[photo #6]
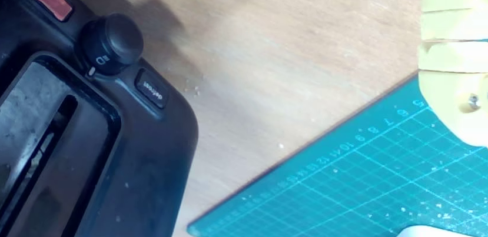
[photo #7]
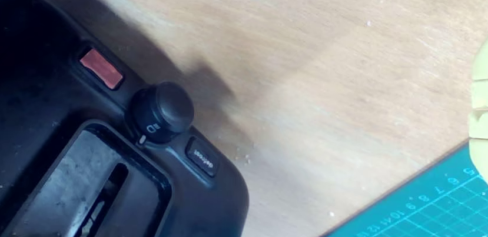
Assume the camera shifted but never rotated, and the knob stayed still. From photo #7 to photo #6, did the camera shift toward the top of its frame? no
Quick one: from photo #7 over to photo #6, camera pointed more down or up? down
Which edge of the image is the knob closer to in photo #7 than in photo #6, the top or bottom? bottom
